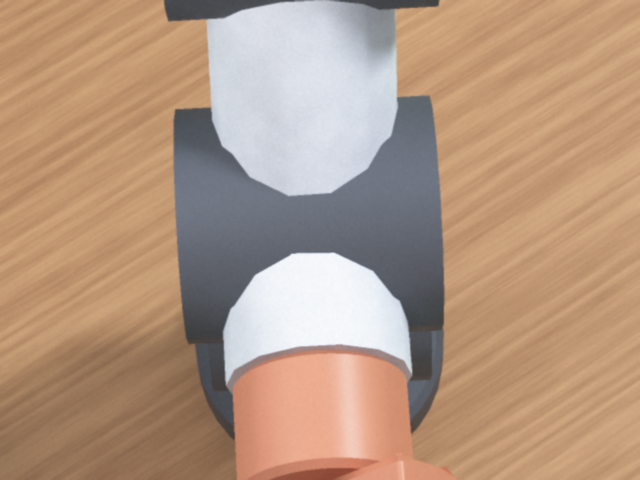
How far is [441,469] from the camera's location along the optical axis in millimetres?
1002

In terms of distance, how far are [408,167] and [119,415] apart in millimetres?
366

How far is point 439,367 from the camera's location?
1.32 metres

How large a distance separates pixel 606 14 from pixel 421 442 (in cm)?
26.0

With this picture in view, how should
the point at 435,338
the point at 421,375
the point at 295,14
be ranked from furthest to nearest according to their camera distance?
the point at 435,338
the point at 421,375
the point at 295,14

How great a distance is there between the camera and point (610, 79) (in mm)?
1415

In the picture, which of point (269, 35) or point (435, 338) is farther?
point (435, 338)

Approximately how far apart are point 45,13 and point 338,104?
455 mm

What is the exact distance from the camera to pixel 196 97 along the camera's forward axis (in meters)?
1.42

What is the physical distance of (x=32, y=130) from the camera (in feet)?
4.62

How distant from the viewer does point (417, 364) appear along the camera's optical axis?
1235 millimetres

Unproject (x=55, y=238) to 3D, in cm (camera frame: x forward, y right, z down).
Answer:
(138.7, -13.8, -0.1)

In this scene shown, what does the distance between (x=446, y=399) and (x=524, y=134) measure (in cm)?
15.3

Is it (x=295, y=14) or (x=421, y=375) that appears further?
(x=421, y=375)

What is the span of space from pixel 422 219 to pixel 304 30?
90 mm

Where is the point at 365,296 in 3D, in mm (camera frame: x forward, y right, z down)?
(1028, 18, 22)

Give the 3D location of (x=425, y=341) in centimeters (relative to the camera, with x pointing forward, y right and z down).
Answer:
(122.3, 4.9, 4.7)

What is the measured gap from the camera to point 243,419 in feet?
3.35

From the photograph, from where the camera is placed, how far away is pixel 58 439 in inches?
53.03

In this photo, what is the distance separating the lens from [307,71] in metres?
1.00

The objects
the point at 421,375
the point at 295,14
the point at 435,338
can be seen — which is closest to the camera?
the point at 295,14

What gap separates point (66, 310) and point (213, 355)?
17.1 centimetres
